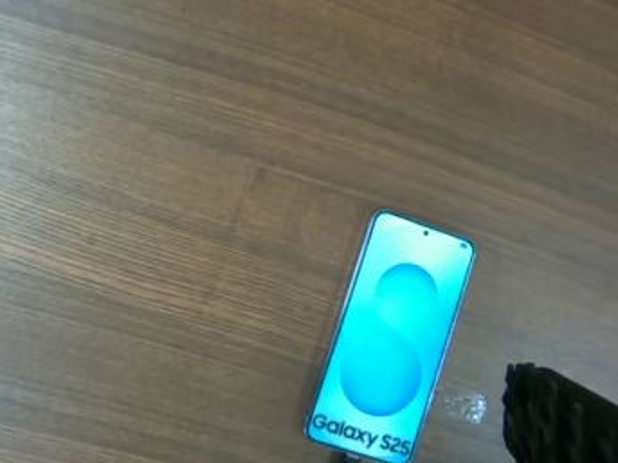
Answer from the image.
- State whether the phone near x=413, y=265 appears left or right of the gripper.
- Pretty sure it's right.
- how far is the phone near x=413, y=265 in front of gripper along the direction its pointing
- Estimated 0.233 m.
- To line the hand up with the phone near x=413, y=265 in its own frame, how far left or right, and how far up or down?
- It's 0.105 m right and 0.131 m down in the gripper's frame.
